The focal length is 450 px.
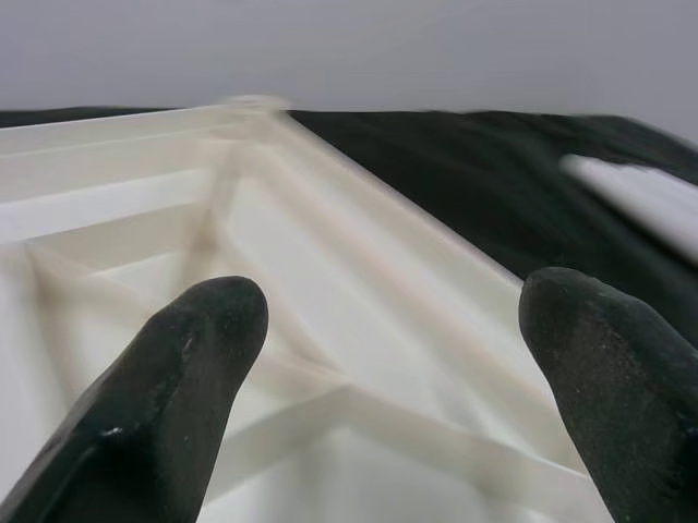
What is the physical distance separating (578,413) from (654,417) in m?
0.019

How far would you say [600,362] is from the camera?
0.239ft

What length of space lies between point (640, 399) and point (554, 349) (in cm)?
2.4

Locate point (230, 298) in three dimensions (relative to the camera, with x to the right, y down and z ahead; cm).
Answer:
(-2.4, 0.8, 8.6)

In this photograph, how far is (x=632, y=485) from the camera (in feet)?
0.214

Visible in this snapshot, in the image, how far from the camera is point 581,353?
7.8cm

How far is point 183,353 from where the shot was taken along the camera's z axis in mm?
64

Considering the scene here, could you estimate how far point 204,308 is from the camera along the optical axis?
76mm

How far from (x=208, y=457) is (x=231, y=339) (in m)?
0.021

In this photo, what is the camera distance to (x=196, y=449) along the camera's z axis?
0.230 feet

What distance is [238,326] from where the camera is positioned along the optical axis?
86 millimetres

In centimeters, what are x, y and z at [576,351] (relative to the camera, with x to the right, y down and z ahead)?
(4.0, 1.7, 8.0)

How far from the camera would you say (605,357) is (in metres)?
0.071

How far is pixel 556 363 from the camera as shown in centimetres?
8.6

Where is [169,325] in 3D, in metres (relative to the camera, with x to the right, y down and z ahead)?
(-0.029, 0.011, 0.071)
